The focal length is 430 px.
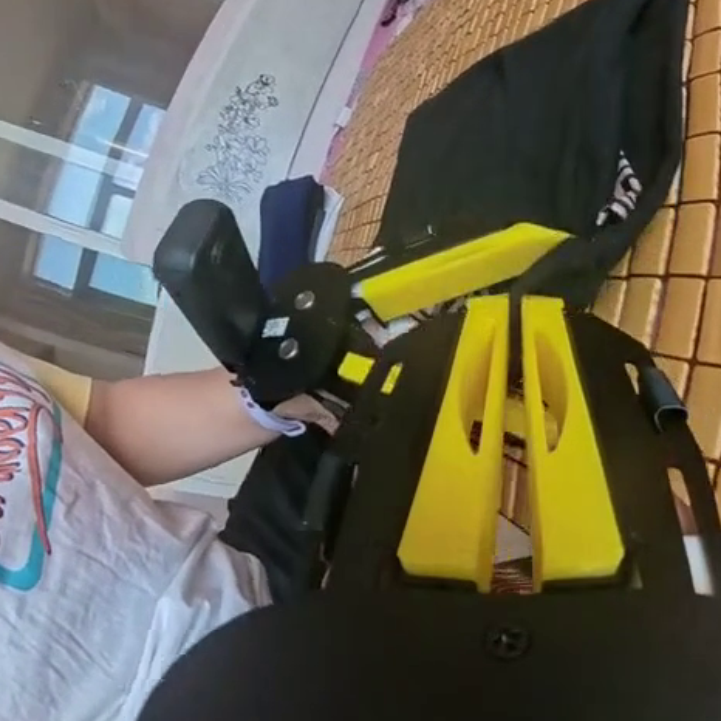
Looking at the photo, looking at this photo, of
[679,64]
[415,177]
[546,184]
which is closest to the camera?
[679,64]

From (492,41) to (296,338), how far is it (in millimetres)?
428

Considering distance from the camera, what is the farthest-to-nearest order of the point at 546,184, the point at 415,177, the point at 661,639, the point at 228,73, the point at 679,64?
1. the point at 228,73
2. the point at 415,177
3. the point at 546,184
4. the point at 679,64
5. the point at 661,639

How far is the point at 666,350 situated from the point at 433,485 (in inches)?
5.87

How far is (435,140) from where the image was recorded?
43.4 cm

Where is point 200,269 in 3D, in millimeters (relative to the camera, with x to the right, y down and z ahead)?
(-67, -34, 177)

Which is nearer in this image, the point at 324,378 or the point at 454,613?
the point at 454,613

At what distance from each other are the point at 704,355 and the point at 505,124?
0.856ft

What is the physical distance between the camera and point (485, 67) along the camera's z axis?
14.31 inches

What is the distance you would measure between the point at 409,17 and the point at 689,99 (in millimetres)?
1045

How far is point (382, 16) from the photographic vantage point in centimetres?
113.4

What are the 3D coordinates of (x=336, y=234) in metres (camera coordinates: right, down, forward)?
(-0.055, -0.244, 0.851)

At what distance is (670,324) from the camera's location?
0.514 ft

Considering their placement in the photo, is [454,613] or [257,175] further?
[257,175]

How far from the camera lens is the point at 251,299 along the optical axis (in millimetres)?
221

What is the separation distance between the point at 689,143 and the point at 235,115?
51.95 inches

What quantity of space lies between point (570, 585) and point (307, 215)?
2.823 ft

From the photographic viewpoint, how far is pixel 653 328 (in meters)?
0.165

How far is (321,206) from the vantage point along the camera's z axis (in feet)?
2.842

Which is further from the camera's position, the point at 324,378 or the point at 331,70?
the point at 331,70

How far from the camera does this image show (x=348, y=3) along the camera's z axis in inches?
44.84

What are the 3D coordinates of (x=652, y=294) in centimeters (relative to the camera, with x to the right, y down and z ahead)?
(13.3, -2.8, 16.8)

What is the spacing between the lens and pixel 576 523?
0.060 metres
